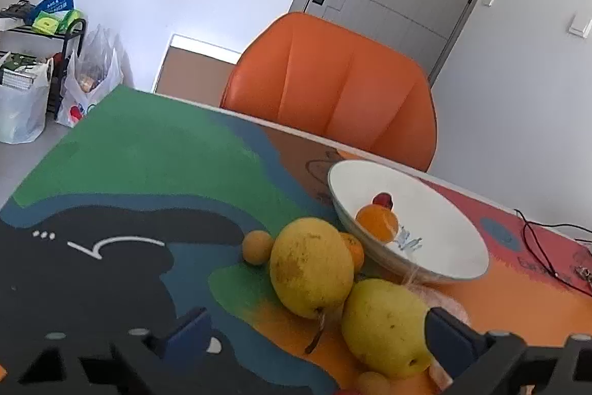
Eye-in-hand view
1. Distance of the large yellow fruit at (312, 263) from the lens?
Approximately 25.0cm.
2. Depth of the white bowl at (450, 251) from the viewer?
Approximately 42.6cm.
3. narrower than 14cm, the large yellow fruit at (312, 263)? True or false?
True.
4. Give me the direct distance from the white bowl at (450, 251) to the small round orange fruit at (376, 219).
Approximately 12.4cm.
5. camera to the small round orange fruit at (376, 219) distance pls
Approximately 36.2cm.
